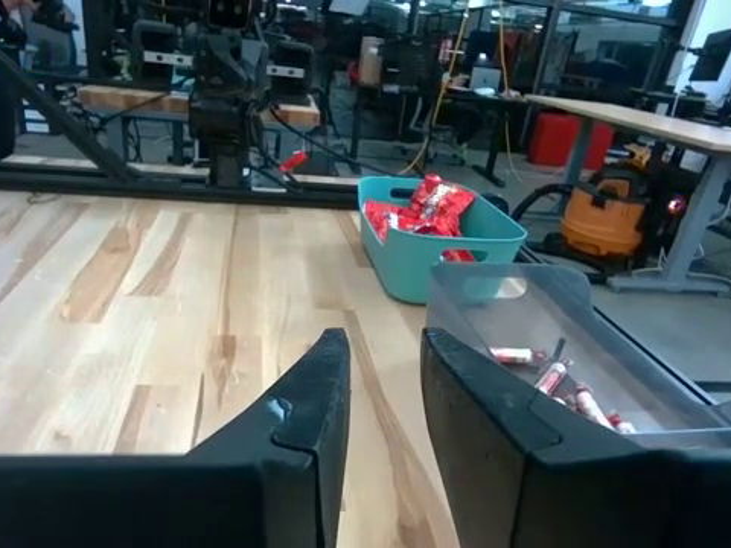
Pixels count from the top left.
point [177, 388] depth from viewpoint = 34.0cm
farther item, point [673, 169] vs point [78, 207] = point [673, 169]
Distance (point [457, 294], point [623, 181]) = 297.2cm
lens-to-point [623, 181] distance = 294.9cm
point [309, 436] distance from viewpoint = 6.2cm
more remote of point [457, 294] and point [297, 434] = point [457, 294]
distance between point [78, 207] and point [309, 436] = 67.0cm
